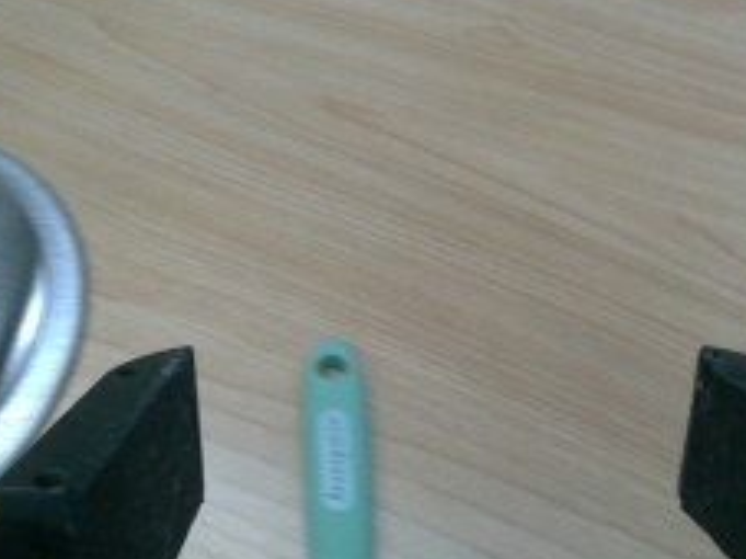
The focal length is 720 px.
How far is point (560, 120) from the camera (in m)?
0.23
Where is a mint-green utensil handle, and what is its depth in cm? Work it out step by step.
Pixel: (340, 527)
Edges: (309, 540), (372, 538)
Size in the image = √((372 - 309)² + (540 - 538)²) = 63 px
Real size ≈ 1.4 cm
Depth = focal length × real size / size in the image = 720 × 1.4 / 63 = 16.0 cm
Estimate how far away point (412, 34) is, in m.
0.25
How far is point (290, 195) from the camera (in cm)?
21.2
